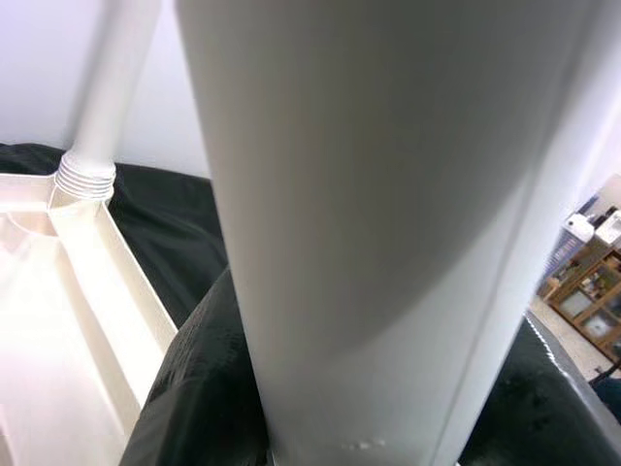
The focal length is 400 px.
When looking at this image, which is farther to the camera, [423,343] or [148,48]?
[148,48]

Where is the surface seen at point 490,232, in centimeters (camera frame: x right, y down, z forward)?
(2.2, 0.0, 4.9)

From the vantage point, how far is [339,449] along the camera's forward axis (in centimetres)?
6.0

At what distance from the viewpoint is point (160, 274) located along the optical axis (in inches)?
14.68

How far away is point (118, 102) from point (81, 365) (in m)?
0.233

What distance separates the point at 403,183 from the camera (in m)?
0.044

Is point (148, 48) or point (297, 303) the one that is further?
point (148, 48)

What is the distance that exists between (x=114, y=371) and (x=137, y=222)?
0.172 m

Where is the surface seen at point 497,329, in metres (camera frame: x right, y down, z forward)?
(0.028, 0.015, 0.060)

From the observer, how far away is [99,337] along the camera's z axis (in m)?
0.291

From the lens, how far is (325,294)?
54 millimetres

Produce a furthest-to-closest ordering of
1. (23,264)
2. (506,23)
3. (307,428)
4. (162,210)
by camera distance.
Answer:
(162,210) → (23,264) → (307,428) → (506,23)

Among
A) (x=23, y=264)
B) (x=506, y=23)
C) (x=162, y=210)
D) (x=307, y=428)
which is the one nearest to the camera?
(x=506, y=23)

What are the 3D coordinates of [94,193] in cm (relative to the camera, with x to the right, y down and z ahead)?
(-20.7, -3.5, 36.7)

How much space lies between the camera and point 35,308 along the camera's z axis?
281 millimetres

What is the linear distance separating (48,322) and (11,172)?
0.167 metres

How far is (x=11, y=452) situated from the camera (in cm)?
22.2

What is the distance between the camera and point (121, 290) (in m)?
0.323

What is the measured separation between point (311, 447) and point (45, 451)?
25.1 centimetres

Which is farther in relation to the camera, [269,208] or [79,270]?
[79,270]

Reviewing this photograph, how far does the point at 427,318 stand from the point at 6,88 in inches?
15.75

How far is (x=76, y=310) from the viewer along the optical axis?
0.971ft

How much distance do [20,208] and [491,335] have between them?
40.0 cm
